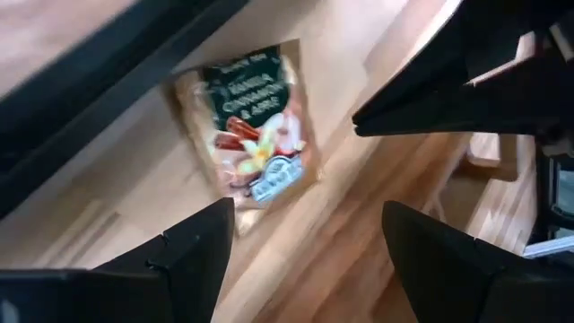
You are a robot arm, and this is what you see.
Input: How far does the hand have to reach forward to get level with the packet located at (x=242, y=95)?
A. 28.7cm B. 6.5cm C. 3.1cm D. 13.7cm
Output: C. 3.1cm
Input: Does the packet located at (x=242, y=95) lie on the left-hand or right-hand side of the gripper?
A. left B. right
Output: A. left
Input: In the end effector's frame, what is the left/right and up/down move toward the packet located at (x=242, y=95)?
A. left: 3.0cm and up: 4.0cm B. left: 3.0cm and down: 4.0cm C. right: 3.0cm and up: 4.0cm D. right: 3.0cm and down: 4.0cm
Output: A. left: 3.0cm and up: 4.0cm
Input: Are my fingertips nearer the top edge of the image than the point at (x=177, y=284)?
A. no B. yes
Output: B. yes
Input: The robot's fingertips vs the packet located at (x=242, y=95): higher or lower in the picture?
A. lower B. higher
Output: A. lower
